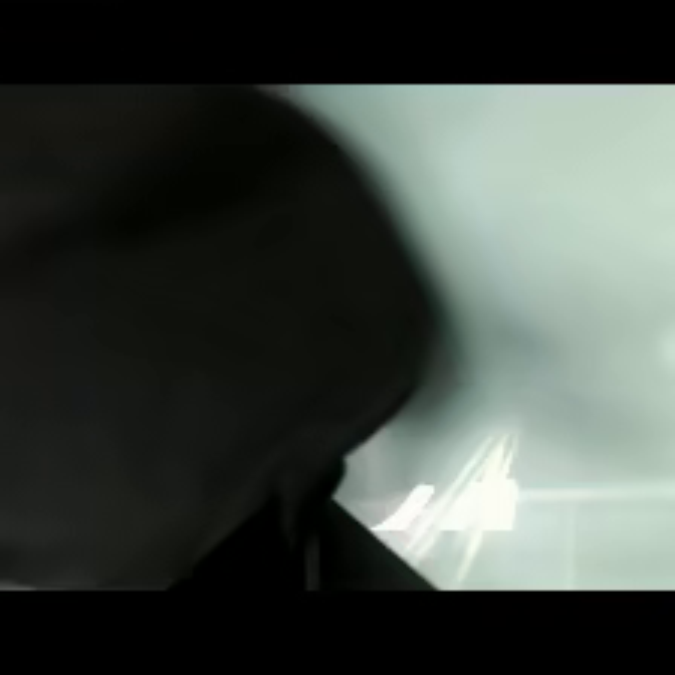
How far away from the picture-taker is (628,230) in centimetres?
13.1

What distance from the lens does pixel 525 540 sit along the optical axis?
0.19m

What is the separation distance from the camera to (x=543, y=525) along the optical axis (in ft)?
0.60

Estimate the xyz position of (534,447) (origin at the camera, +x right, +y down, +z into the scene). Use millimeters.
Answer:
(60, 18, 172)

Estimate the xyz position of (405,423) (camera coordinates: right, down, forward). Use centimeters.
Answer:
(3.1, 1.3, 19.2)

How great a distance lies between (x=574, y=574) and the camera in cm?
18.2

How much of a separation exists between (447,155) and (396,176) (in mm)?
14

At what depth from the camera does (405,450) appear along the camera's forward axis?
0.649 feet

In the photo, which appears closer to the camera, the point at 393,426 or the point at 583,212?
the point at 583,212

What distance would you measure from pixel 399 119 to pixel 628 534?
11.3cm

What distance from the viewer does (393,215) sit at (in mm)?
160

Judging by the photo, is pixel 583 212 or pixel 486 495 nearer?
pixel 583 212

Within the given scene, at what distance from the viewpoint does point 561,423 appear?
164mm

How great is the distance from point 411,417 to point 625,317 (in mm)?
64

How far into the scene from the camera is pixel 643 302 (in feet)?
0.45

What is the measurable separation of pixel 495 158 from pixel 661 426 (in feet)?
0.22

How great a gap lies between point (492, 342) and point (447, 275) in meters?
0.02

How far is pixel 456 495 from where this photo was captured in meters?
0.19

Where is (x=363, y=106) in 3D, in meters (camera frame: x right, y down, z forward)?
(0.015, -0.058, 0.149)

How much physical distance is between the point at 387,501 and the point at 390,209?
0.09 m
